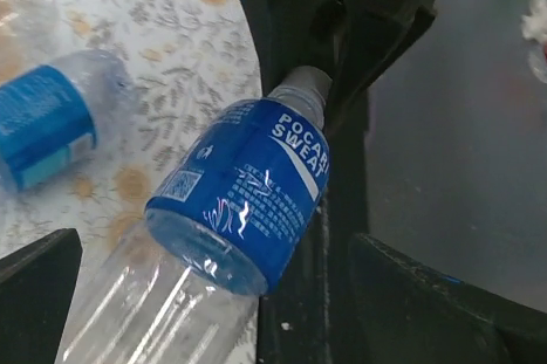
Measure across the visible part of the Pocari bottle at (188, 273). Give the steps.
True span ≈ 12.0 cm
Edges: (126, 235), (253, 312)
Span in pixels = √((253 − 126)² + (312 − 235)²) = 149 px
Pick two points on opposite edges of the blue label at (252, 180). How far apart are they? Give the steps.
True span ≈ 5.6 cm
Edges: (196, 143), (309, 218)
Span in pixels = √((309 − 196)² + (218 − 143)²) = 136 px
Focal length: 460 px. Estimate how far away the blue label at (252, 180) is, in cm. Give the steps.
Distance = focal length × true span / span in pixels = 460 × 5.6 / 136 = 18.9 cm
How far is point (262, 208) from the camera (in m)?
0.173
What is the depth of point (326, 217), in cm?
42.8
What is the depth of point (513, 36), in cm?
68.0
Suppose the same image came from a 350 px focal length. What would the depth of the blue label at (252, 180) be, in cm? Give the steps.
Distance = focal length × true span / span in pixels = 350 × 5.6 / 136 = 14.4 cm
